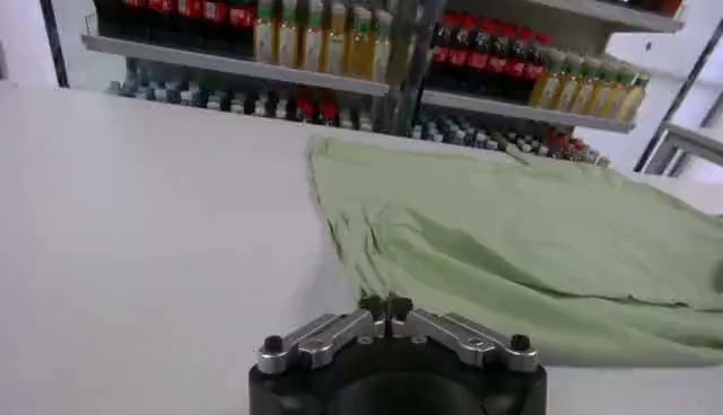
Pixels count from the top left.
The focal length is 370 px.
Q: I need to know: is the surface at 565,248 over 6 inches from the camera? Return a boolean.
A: true
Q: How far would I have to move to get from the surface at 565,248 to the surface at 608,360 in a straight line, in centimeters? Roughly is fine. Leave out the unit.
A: 14
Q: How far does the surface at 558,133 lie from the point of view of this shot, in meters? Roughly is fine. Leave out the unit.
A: 1.54
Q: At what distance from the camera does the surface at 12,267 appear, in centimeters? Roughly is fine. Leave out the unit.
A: 22
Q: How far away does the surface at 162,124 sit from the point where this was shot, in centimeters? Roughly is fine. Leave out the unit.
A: 44
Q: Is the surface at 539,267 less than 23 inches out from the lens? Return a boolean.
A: true
